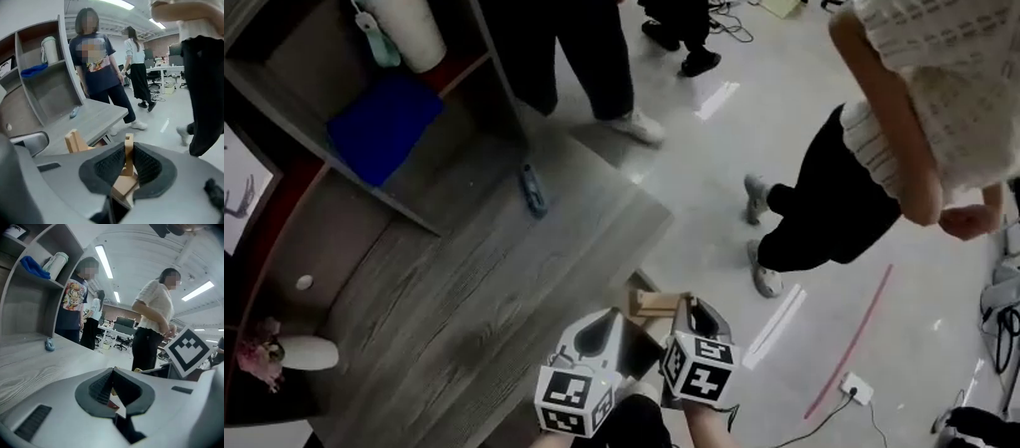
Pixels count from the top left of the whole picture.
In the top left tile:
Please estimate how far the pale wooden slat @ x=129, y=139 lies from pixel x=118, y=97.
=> About 77 cm.
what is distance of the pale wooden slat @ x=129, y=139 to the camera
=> About 11 cm.
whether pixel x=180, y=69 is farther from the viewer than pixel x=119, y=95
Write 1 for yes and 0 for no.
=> 1
